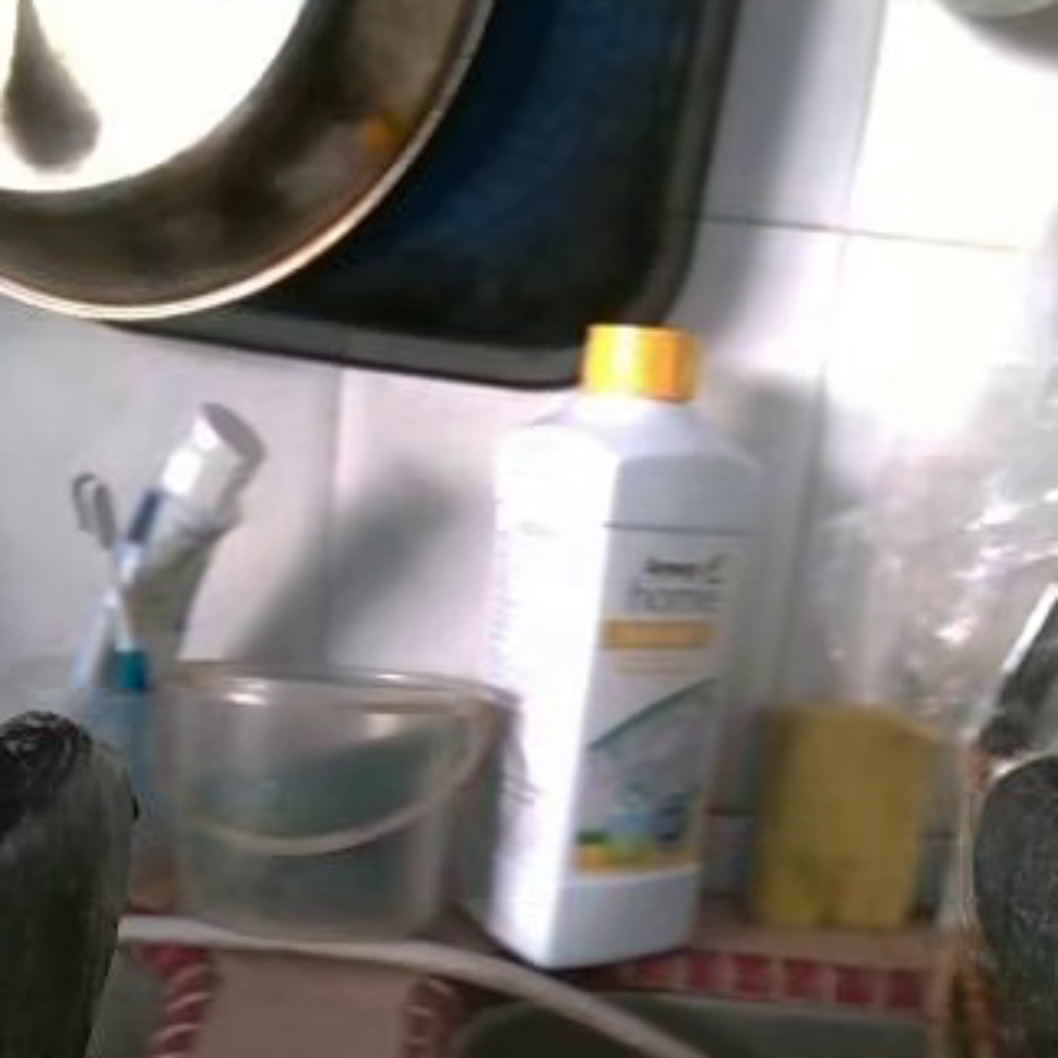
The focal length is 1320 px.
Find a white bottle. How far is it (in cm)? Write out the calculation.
Pixel: (623, 496)
Edges: (599, 961), (636, 330)
Size in pixels = √((636 - 599)² + (961 - 330)²) = 632 px
Physical size ≈ 22.5 cm
Distance from the camera = focal length × physical size / size in pixels = 1320 × 22.5 / 632 = 47.0 cm
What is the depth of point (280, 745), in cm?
44.5
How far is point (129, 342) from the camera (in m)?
0.527
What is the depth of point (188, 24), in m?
0.414
